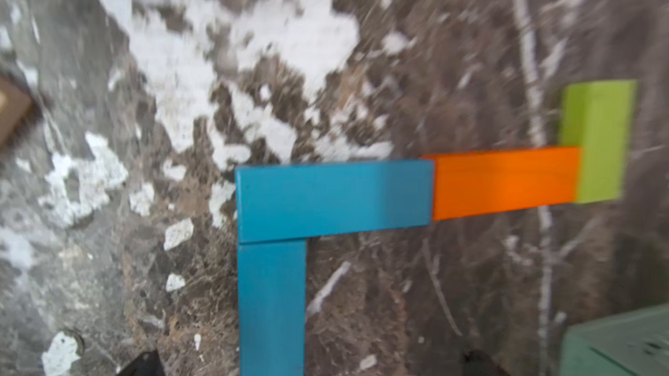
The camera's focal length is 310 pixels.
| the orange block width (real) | 3 centimetres. |
